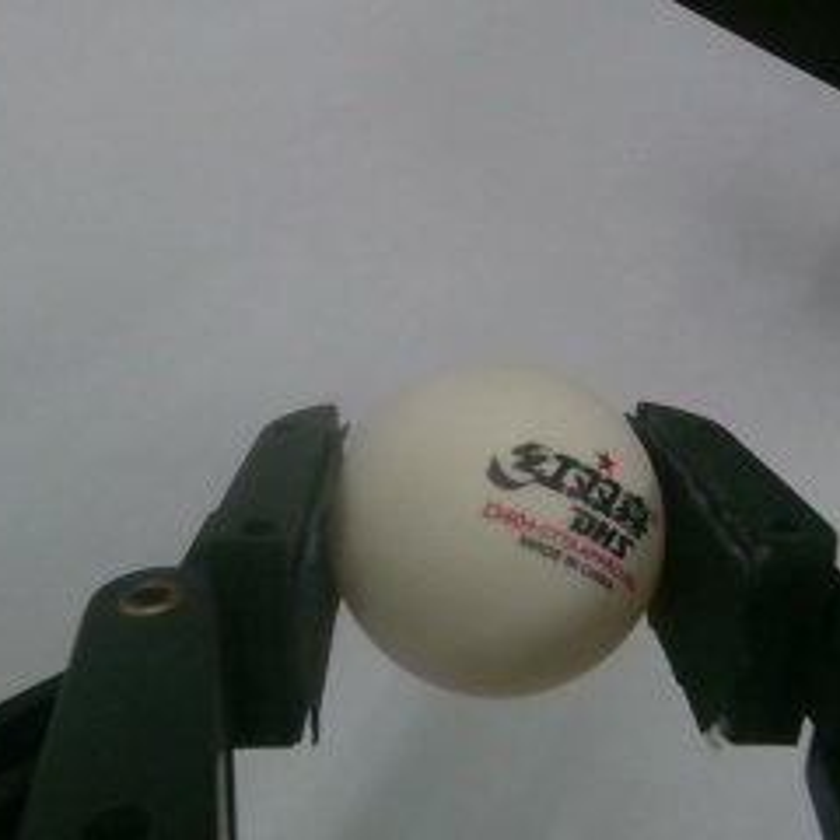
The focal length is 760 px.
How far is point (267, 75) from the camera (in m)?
0.327
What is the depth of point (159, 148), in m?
0.283
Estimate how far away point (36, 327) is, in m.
0.224
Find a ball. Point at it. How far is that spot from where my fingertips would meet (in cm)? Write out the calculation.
Where the fingertips would meet: pixel (478, 470), depth ~ 11.4 cm
Ball: pixel (498, 526), depth ~ 7.0 cm
Ahead = object depth - fingertip depth = 7.0 - 11.4 = -4.4 cm
Right of the fingertips ~ -0.2 cm
Down from the fingertips ~ 0.2 cm
Distance = sqrt(ahead**2 + right**2 + down**2) = sqrt((-4.4)**2 + (-0.2)**2 + 0.2**2) = 4.4 cm
